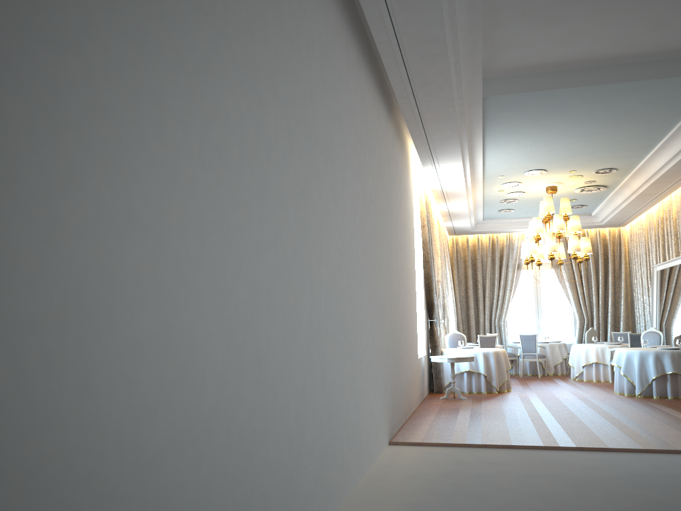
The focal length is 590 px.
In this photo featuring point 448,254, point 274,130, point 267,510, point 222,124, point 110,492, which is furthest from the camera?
point 448,254

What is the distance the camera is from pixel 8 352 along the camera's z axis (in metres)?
1.42

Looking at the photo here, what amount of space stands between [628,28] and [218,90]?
5694 mm

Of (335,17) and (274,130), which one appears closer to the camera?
(274,130)

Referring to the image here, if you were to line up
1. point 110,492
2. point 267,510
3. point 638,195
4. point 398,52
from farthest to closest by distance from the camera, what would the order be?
point 638,195
point 398,52
point 267,510
point 110,492

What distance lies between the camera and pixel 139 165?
2.01 meters

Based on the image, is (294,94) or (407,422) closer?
(294,94)

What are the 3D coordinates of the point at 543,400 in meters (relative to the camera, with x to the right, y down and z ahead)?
(3.53, 2.53, 10.25)

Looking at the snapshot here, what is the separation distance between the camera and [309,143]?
4.09 metres

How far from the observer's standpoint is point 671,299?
1244cm

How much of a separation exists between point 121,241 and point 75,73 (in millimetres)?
521

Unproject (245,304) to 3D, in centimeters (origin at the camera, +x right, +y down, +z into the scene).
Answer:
(-46, 24, 286)

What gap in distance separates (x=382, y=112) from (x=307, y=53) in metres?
3.36

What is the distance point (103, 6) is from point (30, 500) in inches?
56.8

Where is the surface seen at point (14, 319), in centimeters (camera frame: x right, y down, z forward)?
(-80, 16, 145)

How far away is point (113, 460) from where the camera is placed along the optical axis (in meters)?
1.80

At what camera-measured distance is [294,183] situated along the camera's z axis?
3.72m

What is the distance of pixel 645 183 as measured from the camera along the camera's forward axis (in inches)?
469

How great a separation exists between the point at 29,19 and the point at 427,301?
10.9m

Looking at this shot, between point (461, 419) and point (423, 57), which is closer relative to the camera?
point (423, 57)

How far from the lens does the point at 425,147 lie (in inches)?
358

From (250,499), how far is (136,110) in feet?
6.11

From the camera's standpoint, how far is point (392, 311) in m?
7.48
